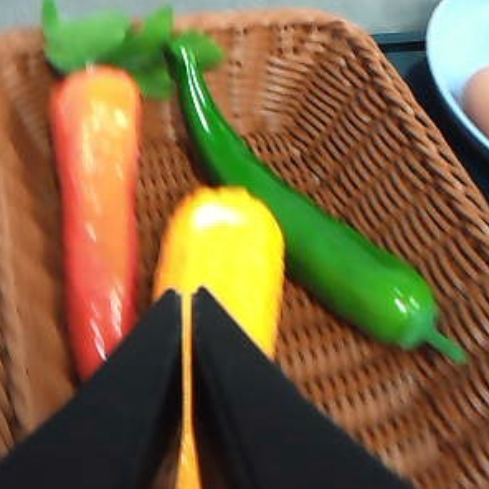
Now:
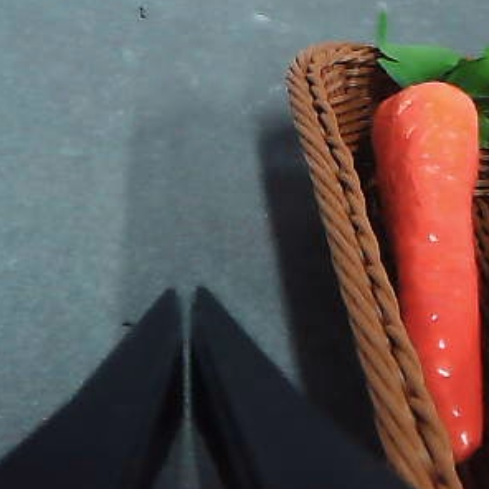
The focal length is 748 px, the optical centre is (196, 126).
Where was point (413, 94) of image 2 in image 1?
[72, 90]
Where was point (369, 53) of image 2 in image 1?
[39, 40]
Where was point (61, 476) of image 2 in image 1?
on the gripper
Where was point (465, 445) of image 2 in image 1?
hidden
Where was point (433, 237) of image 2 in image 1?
[90, 232]
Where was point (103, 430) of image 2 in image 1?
on the gripper
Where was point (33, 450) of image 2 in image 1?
on the gripper
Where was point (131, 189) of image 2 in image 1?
out of view
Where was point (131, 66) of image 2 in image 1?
out of view
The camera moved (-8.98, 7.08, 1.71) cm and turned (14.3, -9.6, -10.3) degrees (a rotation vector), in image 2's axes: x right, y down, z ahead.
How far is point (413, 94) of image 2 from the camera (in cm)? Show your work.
Same point in image 1: (72, 90)
Lens distortion: small
Without the rotation = (72, 90) rotated by (-14.3, 9.6, 10.3) degrees = (189, 267)
Disparity in x = 189 - 413 = -224 px
Pixels from centre = 189 - 196 = -7 px
Depth = (focal length * move right - pixels from centre * move ahead) / disparity = (748 * (-8.98) - (-7) * 1.71) / (-224) = (-6717.04 - (-11.97)) / (-224) = -6705.07 / (-224) = 29.9 cm
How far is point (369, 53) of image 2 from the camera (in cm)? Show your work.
Same point in image 1: (39, 40)
Lens distortion: small
Without the rotation = (39, 40) rotated by (-14.3, 9.6, 10.3) degrees = (167, 212)
Disparity in x = 167 - 369 = -202 px
Pixels from centre = 167 - 196 = -29 px
Depth = (focal length * move right - pixels from centre * move ahead) / disparity = (748 * (-8.98) - (-29) * 1.71) / (-202) = (-6717.04 - (-49.59)) / (-202) = -6667.45 / (-202) = 33.0 cm
